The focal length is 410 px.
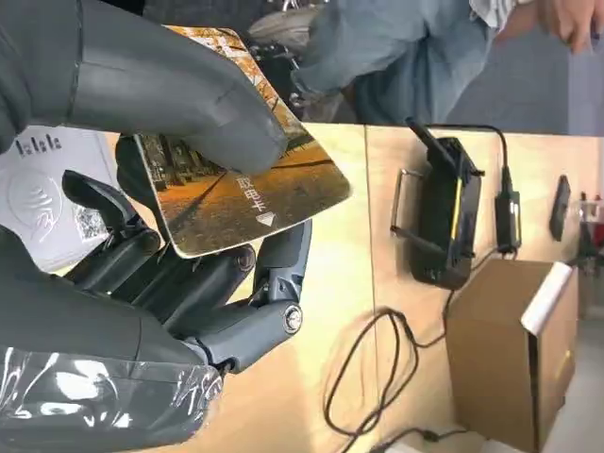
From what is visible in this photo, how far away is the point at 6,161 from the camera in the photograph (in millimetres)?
206

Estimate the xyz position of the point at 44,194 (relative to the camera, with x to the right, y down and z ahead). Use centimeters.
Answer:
(-14.7, -1.8, 22.2)

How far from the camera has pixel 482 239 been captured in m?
0.762

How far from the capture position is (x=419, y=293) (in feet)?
1.972

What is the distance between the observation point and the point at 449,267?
0.515 meters

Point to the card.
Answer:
[243,189]

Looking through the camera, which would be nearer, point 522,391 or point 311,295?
point 311,295

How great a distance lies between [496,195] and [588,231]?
0.747 metres

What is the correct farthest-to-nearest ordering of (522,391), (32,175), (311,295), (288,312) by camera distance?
(522,391) → (311,295) → (32,175) → (288,312)

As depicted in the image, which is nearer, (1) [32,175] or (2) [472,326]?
(1) [32,175]

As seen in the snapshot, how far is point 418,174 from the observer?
0.568 meters

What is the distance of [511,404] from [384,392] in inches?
9.34

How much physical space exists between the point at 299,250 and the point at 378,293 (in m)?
0.403

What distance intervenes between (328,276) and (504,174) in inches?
21.05

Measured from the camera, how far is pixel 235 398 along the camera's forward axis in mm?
359

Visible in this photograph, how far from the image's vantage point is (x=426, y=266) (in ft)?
1.715

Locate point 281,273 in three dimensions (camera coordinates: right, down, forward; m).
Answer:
(-0.007, 0.015, 0.134)

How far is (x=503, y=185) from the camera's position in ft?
2.653
